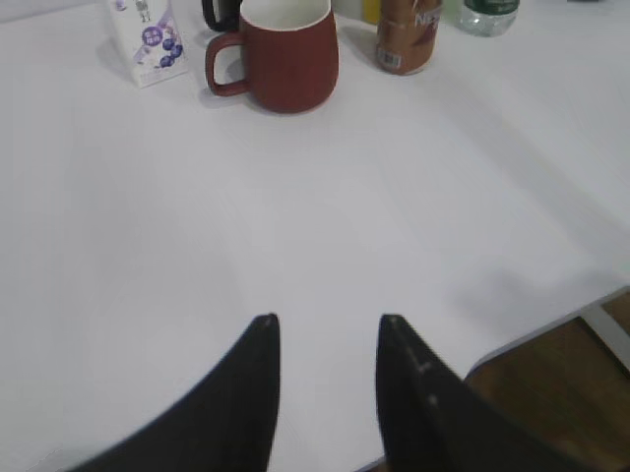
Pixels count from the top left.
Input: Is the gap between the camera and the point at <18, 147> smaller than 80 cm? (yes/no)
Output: yes
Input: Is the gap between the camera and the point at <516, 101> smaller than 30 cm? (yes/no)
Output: no
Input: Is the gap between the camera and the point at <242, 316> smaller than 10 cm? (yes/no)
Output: no
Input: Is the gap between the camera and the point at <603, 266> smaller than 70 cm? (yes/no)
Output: yes
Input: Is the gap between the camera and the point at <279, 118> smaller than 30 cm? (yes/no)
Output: no
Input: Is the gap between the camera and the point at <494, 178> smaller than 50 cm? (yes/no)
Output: yes
